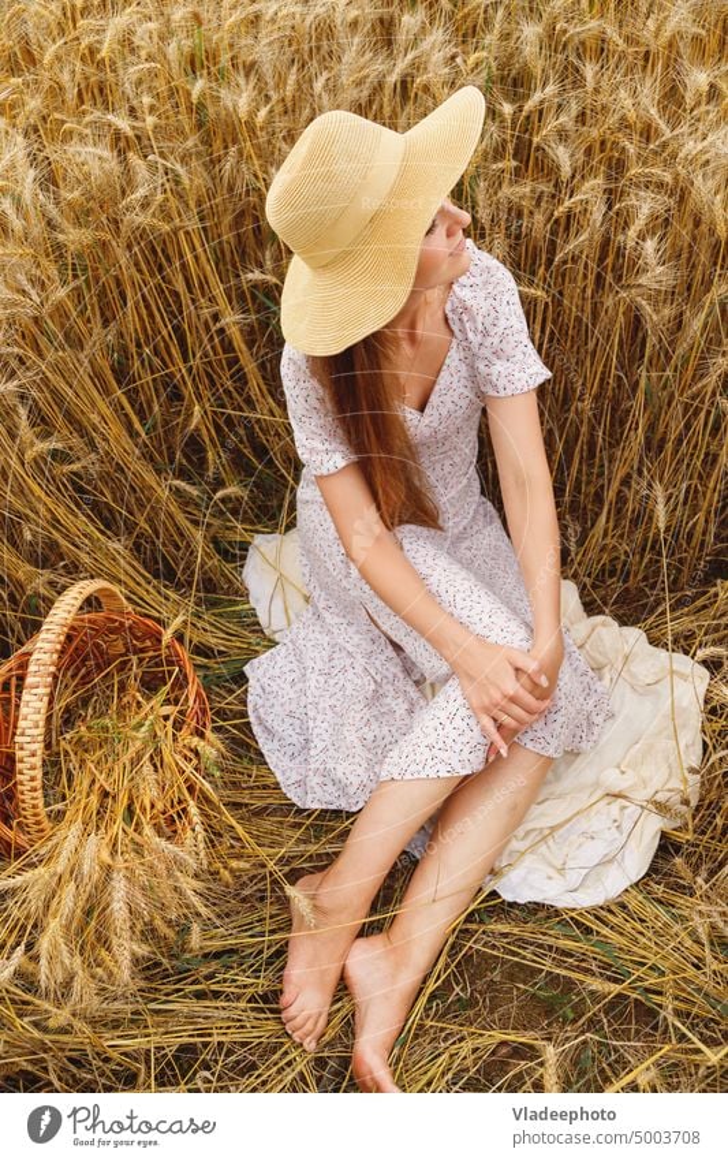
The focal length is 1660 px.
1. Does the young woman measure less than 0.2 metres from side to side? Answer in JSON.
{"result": false}
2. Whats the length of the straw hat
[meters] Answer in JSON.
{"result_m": 0.4}
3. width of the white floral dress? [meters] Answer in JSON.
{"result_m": 0.5}
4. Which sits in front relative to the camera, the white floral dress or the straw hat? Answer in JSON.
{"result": "straw hat"}
